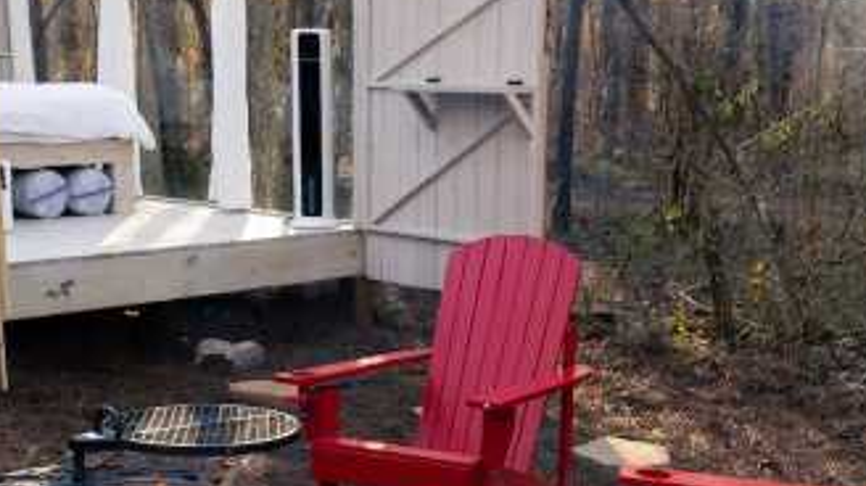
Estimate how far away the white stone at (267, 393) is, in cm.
497.3
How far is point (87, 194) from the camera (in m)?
6.512
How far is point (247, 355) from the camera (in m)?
5.561
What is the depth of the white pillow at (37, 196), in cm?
629.7
